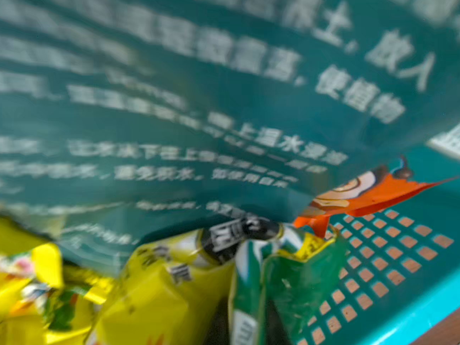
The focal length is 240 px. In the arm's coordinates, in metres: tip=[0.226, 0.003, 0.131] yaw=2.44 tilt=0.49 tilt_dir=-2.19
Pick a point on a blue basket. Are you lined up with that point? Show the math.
Blue basket: at (455, 235)
Where the gripper would land: (242, 315)
Offset right in the picture ≈ 0.112 m
Offset up in the picture ≈ 0.024 m
Picture right, in the arm's axes = (cos(yaw), sin(yaw)) = (cos(2.44), sin(2.44)) = (-0.764, 0.645)
Picture up, in the arm's axes = (-sin(yaw), cos(yaw)) = (-0.645, -0.764)
Move = offset right · picture right + offset up · picture up = 0.112 · (-0.764, 0.645) + 0.024 · (-0.645, -0.764) = (-0.101, 0.054) m
Goal = tip + move = (0.226, 0.003) + (-0.101, 0.054) = (0.125, 0.057) m
Length of the move = √((-0.101)² + 0.054²) = 0.115 m
Lined up (within 0.02 m)? 0.115 ≥ 0.02, so no
